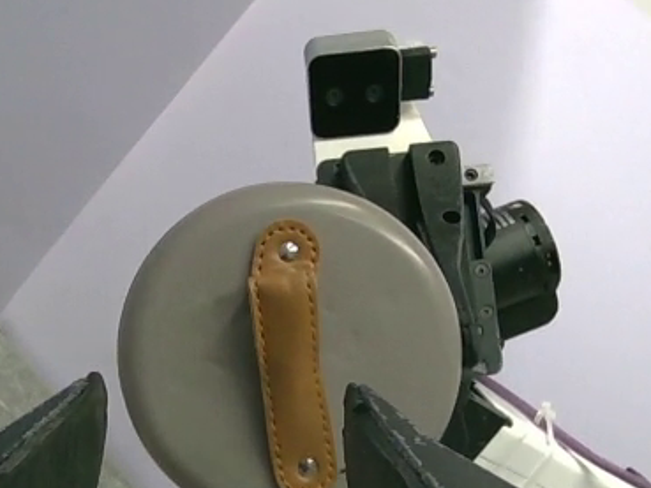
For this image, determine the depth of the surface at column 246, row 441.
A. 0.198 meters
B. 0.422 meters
A
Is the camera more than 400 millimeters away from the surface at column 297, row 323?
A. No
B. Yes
A
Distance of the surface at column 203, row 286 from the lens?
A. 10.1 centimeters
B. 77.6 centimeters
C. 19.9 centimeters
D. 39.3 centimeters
C
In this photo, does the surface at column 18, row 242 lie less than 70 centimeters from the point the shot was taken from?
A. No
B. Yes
A
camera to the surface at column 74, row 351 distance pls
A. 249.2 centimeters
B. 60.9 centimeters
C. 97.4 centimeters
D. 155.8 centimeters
C
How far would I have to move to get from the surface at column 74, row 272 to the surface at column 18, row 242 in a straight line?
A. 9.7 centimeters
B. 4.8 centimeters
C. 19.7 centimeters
A
